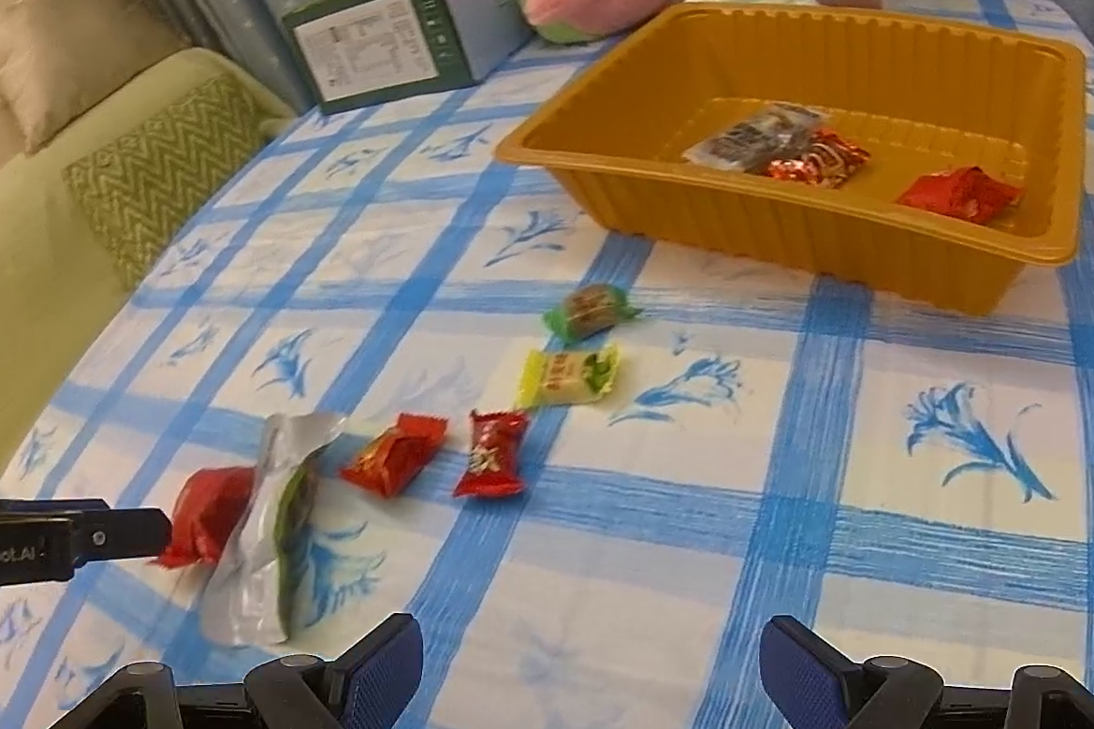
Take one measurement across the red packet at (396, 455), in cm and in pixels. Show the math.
Actual span ≈ 4.5 cm
Opposite edges: (363, 488), (436, 417)
Span in the image = √((436 - 363)² + (488 - 417)²) = 102 px
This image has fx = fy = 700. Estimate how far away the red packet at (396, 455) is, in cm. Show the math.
Distance from the camera = focal length × actual span / span in the image = 700 × 4.5 / 102 = 30.9 cm
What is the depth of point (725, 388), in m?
0.28
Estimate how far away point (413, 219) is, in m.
0.44
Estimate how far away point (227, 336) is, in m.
0.42
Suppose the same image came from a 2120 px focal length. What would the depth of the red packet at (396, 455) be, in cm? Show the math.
Distance from the camera = focal length × actual span / span in the image = 2120 × 4.5 / 102 = 93.5 cm
